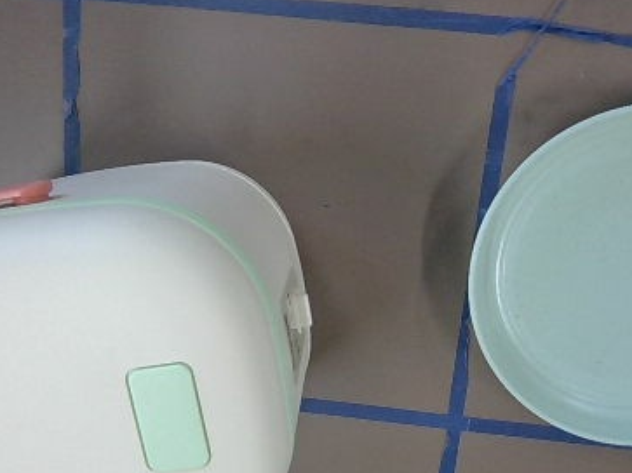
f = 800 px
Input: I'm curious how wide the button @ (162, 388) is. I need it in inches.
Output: 1.0 inches.
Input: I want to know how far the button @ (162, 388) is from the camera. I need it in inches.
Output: 12.1 inches.
